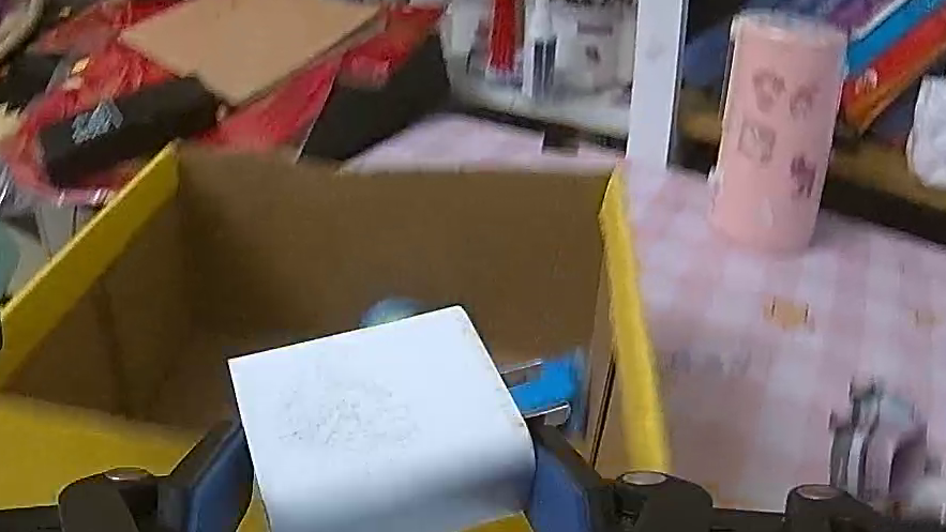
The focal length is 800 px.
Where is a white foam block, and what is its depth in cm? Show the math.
Pixel: (443, 437)
Opposite edges: (254, 469), (514, 404)
Apparent size = √((514 - 254)² + (469 - 404)²) = 268 px
Actual size ≈ 4.3 cm
Depth = focal length × actual size / apparent size = 800 × 4.3 / 268 = 12.8 cm
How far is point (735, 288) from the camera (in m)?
0.50
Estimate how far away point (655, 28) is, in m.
0.63
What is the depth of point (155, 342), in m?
0.41
